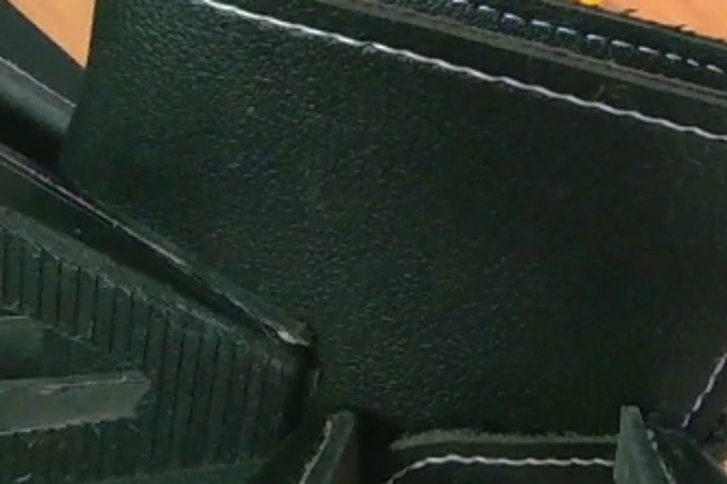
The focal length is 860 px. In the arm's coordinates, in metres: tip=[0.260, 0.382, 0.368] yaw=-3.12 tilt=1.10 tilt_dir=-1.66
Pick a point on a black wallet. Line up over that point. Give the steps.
Black wallet: at (361, 301)
Going straight down, the gripper lands at: (488, 459)
Error right in the picture ≈ -0.016 m
Error up in the picture ≈ 0.009 m
Picture right, in the arm's axes = (cos(yaw), sin(yaw)) = (cos(-3.12), sin(-3.12)) = (-1.000, -0.022)
Picture up, in the arm's axes = (-sin(yaw), cos(yaw)) = (0.022, -1.000)
Move = error right × picture right + error up × picture up = -0.016 × (-1.000, -0.022) + 0.009 × (0.022, -1.000) = (0.016, -0.009) m
Goal = tip + move = (0.260, 0.382) + (0.016, -0.009) = (0.276, 0.373) m
Length of the move = √(0.016² + (-0.009)²) = 0.018 m
Already lined up (within 0.02 m)? 0.018 < 0.02, so yes
